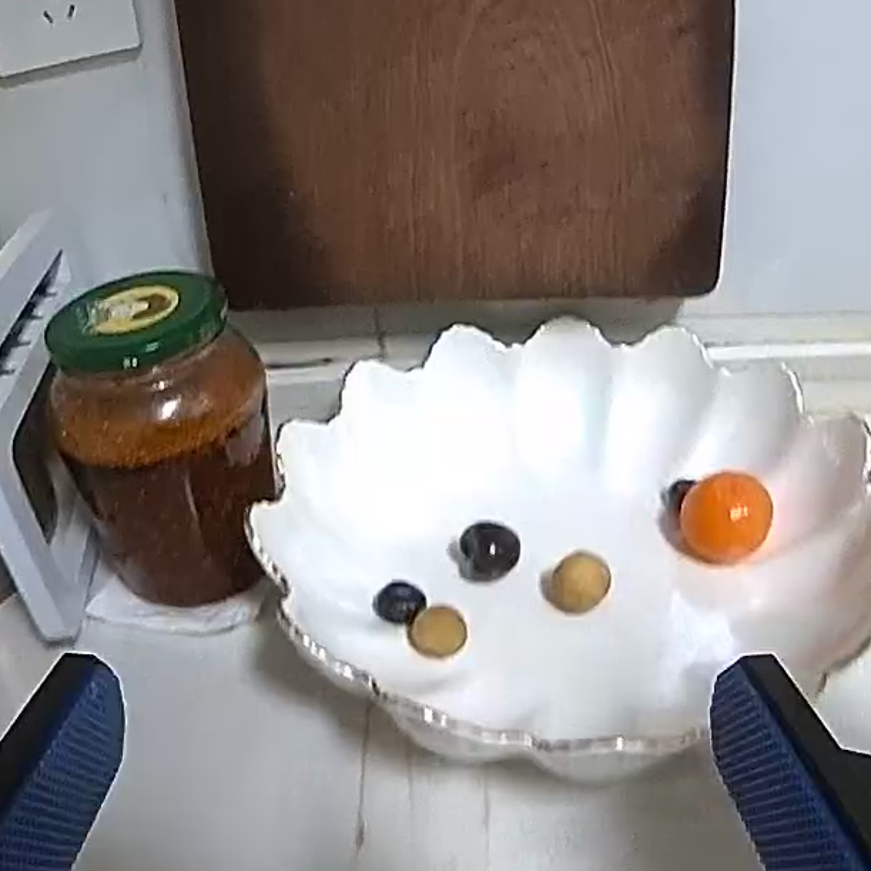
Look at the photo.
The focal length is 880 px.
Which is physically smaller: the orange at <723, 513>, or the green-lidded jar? orange
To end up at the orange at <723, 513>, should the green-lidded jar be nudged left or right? right
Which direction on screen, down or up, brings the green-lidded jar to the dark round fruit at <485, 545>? down
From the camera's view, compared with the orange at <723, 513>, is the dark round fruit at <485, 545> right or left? left
